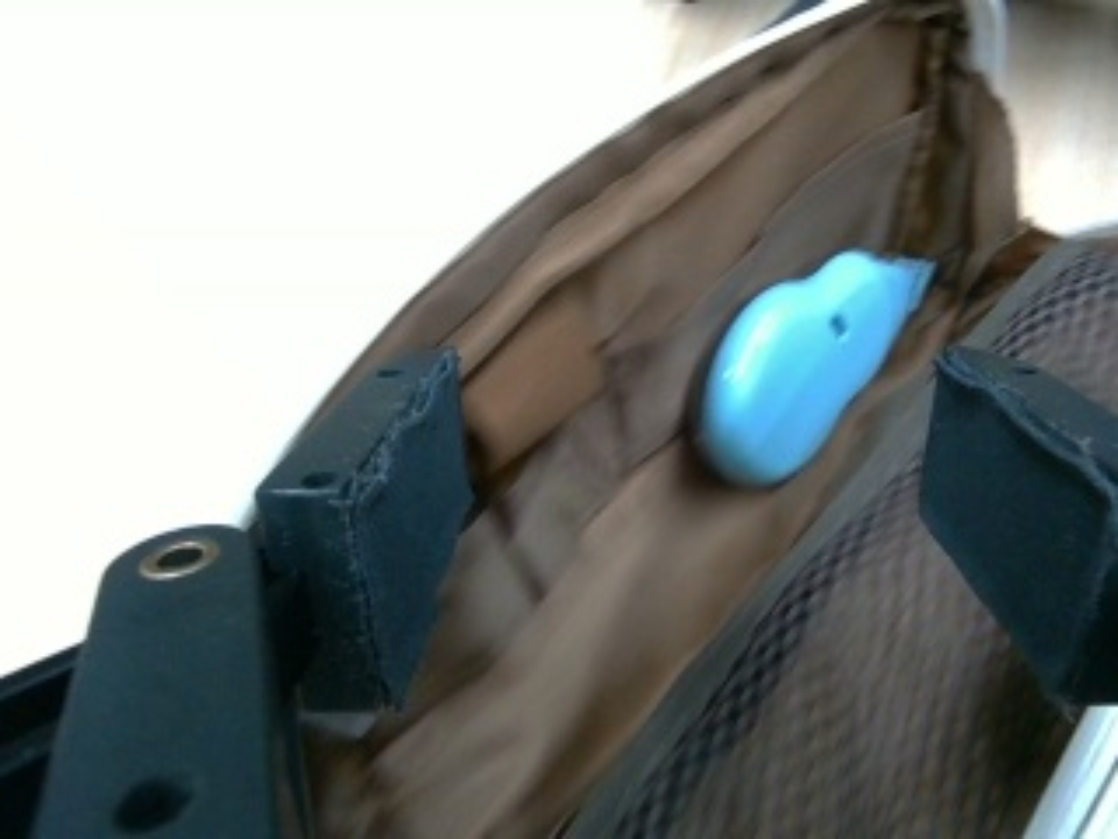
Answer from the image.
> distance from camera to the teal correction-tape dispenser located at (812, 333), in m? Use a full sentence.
The estimated depth of the teal correction-tape dispenser located at (812, 333) from the camera is 0.185 m.
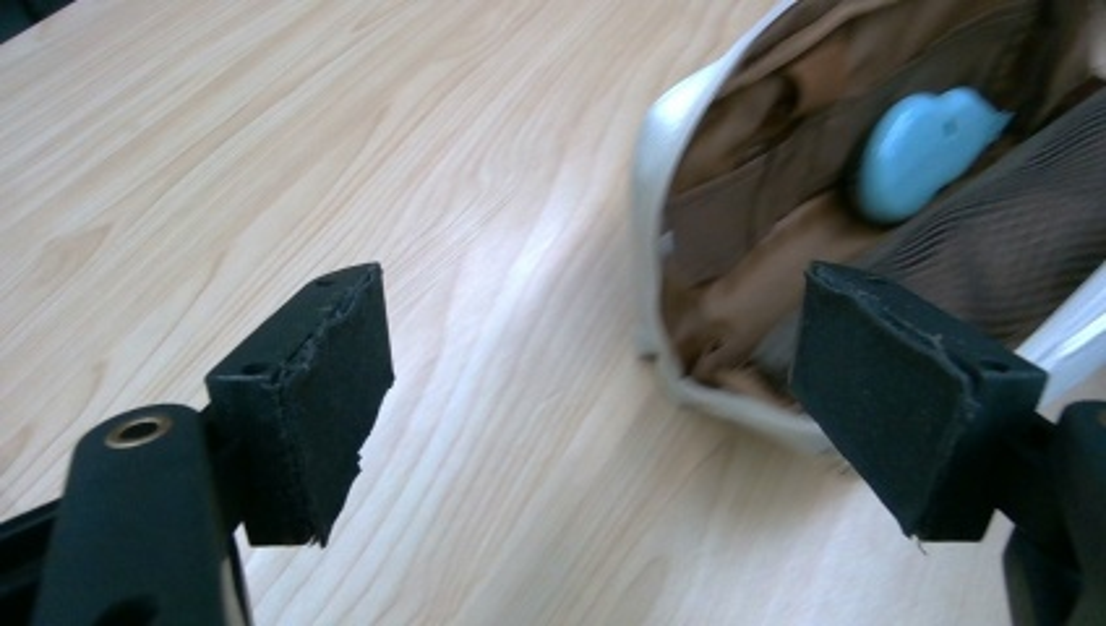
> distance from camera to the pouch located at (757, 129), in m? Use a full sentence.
The estimated depth of the pouch located at (757, 129) from the camera is 0.179 m.
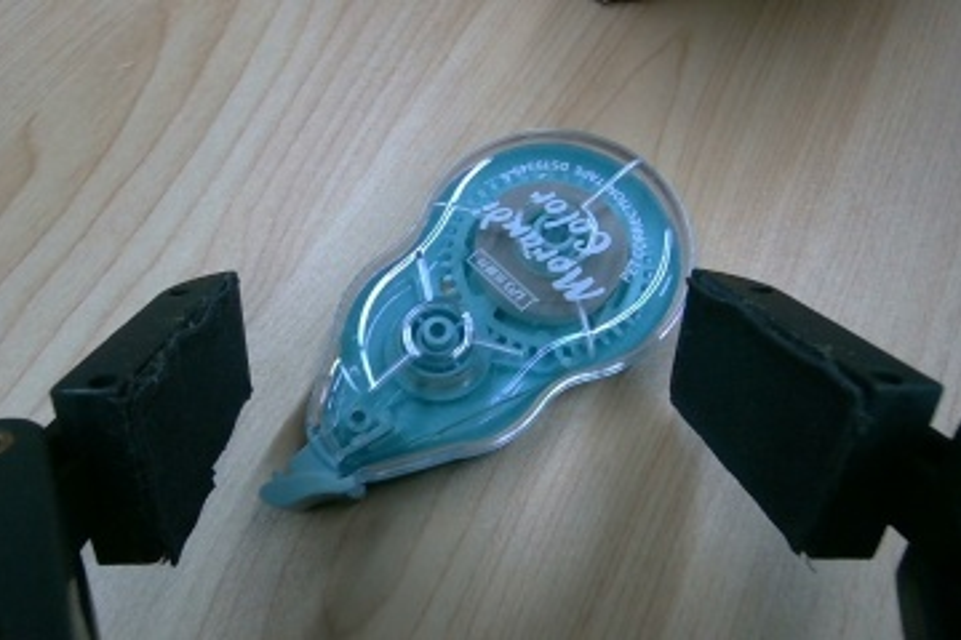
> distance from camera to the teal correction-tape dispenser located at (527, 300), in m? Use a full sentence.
The estimated depth of the teal correction-tape dispenser located at (527, 300) from the camera is 0.105 m.
